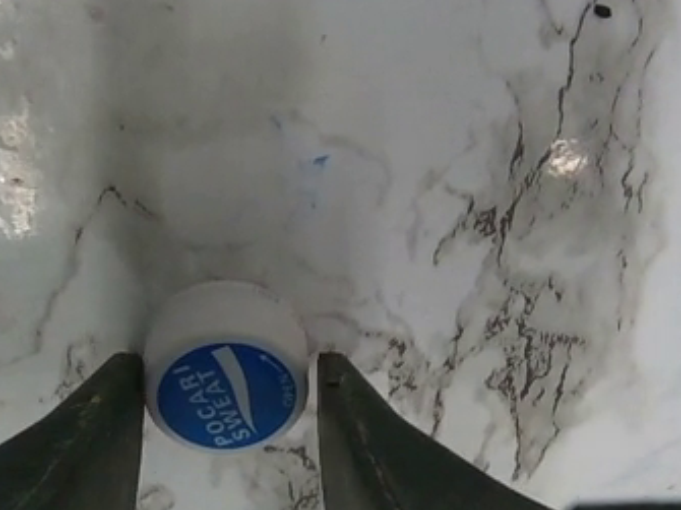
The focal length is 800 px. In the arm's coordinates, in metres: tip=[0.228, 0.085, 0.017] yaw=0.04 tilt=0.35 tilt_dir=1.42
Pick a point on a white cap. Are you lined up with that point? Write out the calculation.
White cap: at (224, 344)
Where the gripper would land: (227, 371)
Error right in the picture ≈ 0.000 m
Error up in the picture ≈ 0.014 m
Picture right, in the arm's axes = (cos(yaw), sin(yaw)) = (cos(0.04), sin(0.04)) = (0.999, 0.040)
Picture up, in the arm's axes = (-sin(yaw), cos(yaw)) = (-0.040, 0.999)
Move = error right × picture right + error up × picture up = 0.000 × (0.999, 0.040) + 0.014 × (-0.040, 0.999) = (-0.001, 0.014) m
New position = tip + move = (0.228, 0.085) + (-0.001, 0.014) = (0.227, 0.099) m
Distance to move = √((-0.001)² + 0.014²) = 0.014 m
Lined up (within 0.02 m)? 0.014 < 0.02, so yes
